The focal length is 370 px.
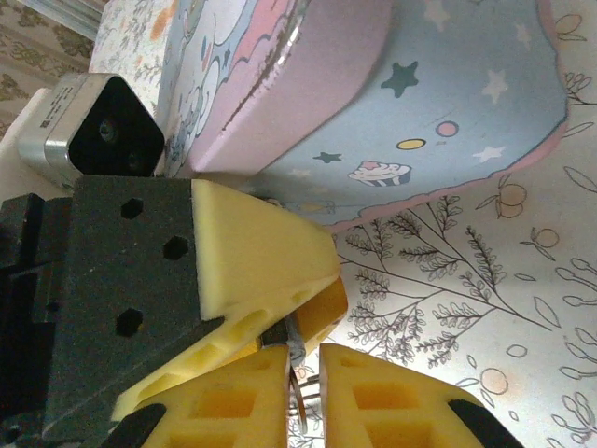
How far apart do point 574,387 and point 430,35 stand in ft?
0.396

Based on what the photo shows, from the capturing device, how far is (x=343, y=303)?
0.396ft

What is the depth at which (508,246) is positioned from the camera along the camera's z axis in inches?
5.40

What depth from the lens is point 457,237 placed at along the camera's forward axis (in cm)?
15.1

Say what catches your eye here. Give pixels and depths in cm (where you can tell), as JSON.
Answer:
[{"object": "thin metal ring", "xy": [300, 390]}, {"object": "tin", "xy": [438, 103], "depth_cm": 7.1}]

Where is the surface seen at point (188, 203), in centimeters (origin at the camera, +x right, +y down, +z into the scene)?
(-2.6, -0.5, 8.5)

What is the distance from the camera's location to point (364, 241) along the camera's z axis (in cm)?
18.1

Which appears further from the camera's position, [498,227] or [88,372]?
[498,227]

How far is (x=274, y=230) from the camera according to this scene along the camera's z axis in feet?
0.291

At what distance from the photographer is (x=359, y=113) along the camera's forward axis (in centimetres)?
7.2

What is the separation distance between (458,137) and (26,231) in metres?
0.108

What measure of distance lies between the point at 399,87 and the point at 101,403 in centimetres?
8.3

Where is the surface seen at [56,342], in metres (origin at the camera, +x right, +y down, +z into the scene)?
(-0.049, 0.024, 0.073)

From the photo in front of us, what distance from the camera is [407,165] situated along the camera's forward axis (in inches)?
3.58

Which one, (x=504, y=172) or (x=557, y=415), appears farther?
(x=557, y=415)

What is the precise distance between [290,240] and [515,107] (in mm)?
57

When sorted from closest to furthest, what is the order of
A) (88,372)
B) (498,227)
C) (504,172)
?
1. (88,372)
2. (504,172)
3. (498,227)

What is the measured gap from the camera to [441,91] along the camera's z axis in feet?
0.226
